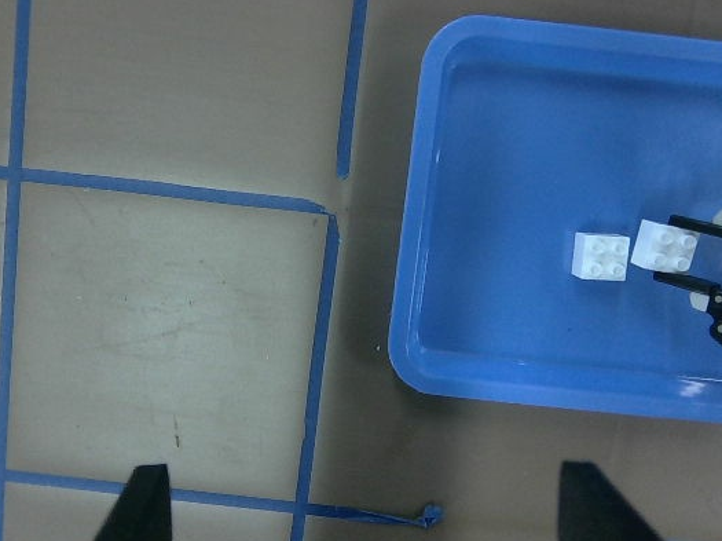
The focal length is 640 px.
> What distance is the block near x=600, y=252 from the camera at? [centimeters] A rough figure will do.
46cm
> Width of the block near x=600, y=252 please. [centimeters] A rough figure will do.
4cm
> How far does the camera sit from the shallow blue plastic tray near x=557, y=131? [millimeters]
467mm
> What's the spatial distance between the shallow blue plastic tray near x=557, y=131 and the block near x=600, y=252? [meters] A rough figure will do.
0.09m
